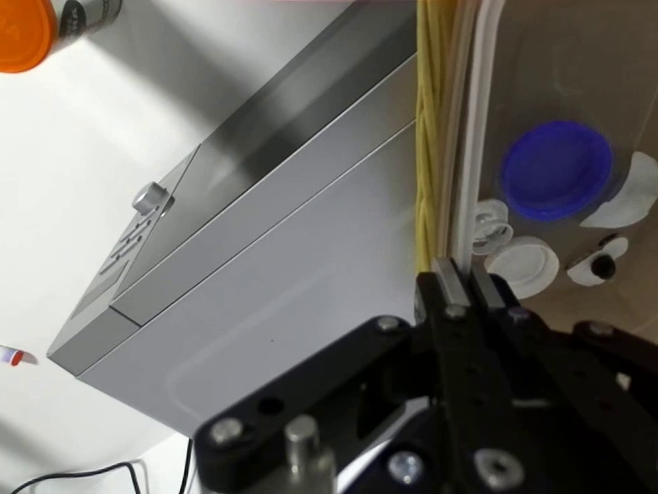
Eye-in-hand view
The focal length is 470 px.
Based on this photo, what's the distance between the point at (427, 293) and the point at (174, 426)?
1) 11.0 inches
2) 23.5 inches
1) 11.0 inches
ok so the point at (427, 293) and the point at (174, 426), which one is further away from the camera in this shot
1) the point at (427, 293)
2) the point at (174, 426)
2) the point at (174, 426)
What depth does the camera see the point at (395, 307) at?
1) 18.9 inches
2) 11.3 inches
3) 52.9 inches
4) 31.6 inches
2) 11.3 inches
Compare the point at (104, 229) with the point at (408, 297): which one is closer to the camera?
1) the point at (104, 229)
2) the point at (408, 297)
2) the point at (408, 297)
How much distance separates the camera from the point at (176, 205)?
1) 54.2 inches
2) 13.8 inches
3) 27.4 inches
2) 13.8 inches
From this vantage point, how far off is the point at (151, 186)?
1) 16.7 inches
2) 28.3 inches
1) 16.7 inches
